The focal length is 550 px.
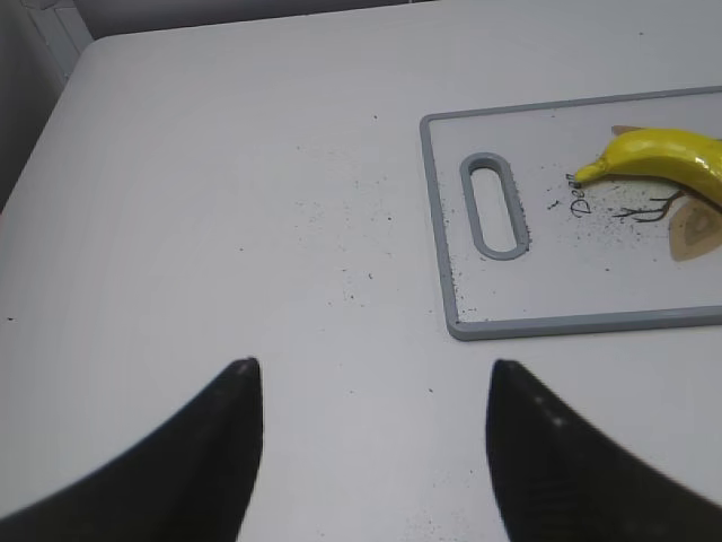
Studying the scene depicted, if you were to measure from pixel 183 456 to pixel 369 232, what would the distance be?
1.159ft

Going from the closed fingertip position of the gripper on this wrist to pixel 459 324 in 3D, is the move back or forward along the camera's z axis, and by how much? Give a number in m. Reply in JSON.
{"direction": "forward", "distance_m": 0.250}

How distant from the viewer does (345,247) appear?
16.91 inches

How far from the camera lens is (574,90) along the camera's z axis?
0.515 metres

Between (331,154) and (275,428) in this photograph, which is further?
(331,154)

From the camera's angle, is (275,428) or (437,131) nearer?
(275,428)

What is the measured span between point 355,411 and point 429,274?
115 millimetres

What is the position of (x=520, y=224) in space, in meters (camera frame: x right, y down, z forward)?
(0.118, -0.023, 0.420)

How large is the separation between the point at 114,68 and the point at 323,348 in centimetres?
43.8

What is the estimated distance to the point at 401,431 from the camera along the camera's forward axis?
33.7 centimetres

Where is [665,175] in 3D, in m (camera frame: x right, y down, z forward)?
(0.226, -0.059, 0.420)

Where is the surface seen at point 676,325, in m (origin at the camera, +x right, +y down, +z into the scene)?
(0.202, 0.046, 0.363)

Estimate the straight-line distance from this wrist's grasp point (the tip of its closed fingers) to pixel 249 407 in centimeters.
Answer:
2.7

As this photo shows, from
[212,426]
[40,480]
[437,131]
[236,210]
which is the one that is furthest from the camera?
[437,131]

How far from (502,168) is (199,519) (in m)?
0.406

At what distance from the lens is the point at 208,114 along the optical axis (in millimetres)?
550

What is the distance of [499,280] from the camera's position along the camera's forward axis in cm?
39.1

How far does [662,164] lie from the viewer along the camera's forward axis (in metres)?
0.415

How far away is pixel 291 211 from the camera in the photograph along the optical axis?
45.9 cm

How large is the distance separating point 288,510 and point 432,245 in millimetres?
208

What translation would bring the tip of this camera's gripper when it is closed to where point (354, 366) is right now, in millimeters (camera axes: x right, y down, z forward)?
(-9, 42, 246)

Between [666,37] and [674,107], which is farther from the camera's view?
[666,37]

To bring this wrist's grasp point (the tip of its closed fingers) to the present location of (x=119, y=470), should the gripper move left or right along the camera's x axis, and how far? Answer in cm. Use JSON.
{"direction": "left", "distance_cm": 3.6}

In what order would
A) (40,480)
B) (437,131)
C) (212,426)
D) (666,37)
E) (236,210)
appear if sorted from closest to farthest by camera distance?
(212,426)
(40,480)
(236,210)
(437,131)
(666,37)

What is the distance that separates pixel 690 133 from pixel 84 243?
483 millimetres

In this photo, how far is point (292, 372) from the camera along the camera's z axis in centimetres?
36.9

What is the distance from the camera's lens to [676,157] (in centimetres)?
40.8
